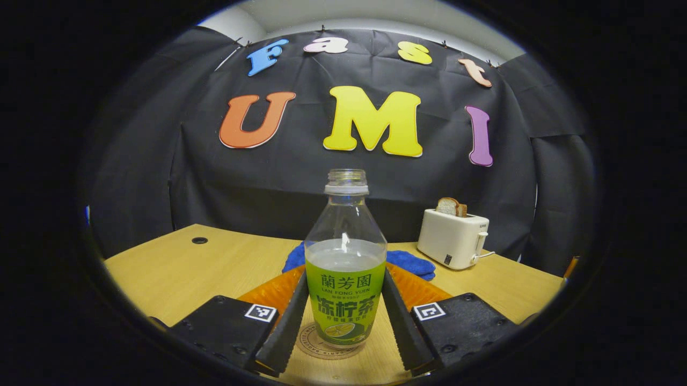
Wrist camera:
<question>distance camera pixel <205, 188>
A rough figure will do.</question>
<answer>It's roughly 48 cm from the lens.</answer>
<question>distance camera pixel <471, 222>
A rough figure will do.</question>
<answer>It's roughly 31 cm from the lens.</answer>
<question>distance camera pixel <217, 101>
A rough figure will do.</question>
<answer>It's roughly 48 cm from the lens.</answer>
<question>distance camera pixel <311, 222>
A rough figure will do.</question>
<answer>It's roughly 50 cm from the lens.</answer>
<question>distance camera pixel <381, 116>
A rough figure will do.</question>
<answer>It's roughly 50 cm from the lens.</answer>
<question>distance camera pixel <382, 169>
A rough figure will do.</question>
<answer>It's roughly 50 cm from the lens.</answer>
